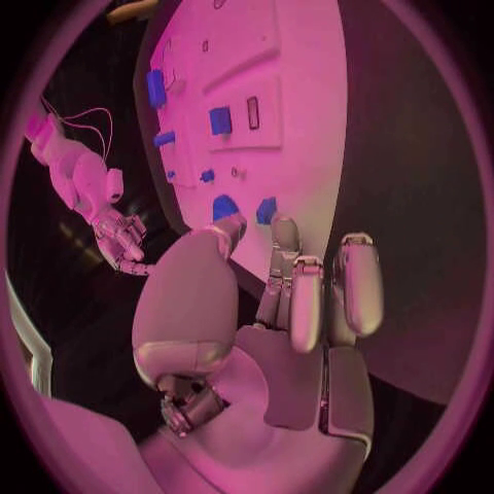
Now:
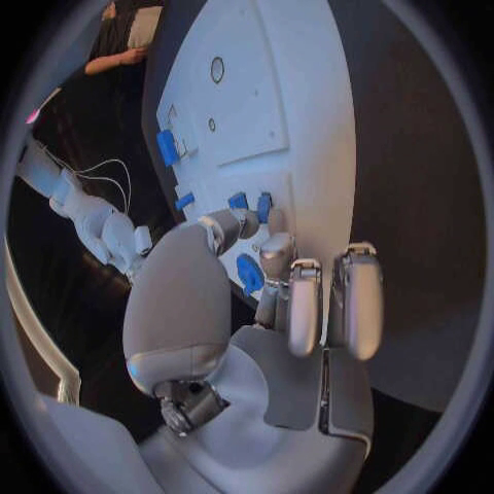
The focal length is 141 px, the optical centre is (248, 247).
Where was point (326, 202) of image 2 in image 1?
[319, 102]
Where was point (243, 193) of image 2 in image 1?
[227, 108]
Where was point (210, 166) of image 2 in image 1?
[196, 92]
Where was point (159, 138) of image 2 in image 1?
[148, 77]
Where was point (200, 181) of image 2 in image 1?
[183, 115]
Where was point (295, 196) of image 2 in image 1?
[284, 100]
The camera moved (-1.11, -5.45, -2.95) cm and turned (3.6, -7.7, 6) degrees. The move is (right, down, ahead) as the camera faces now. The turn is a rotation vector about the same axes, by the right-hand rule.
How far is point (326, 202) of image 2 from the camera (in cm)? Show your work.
In image 1: (319, 102)
Lens distortion: too large to triangulate
Depth ≈ 10.0 cm
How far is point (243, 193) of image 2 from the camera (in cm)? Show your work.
In image 1: (227, 108)
Lens distortion: too large to triangulate
Depth ≈ 15.2 cm
